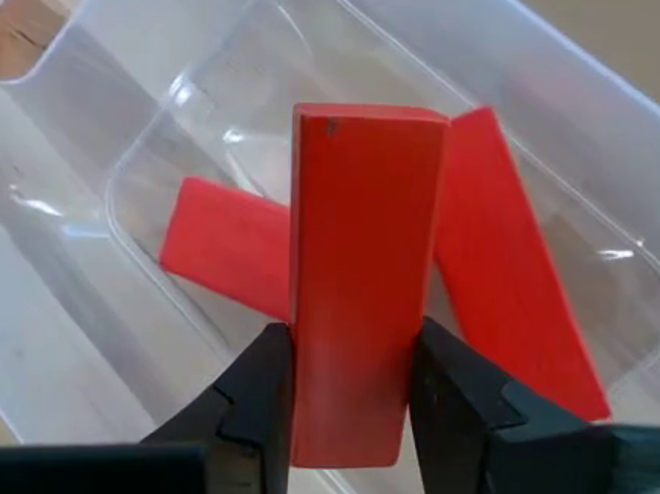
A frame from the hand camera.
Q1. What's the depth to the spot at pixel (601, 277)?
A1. 0.151 meters

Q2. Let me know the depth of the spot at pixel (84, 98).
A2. 0.192 meters

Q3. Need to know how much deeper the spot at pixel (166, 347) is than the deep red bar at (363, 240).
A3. 0.096 meters

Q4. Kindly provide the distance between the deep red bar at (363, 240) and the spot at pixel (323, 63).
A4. 0.107 meters

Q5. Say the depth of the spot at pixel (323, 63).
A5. 0.171 meters

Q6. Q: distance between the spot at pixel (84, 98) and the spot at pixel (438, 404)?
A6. 0.185 meters

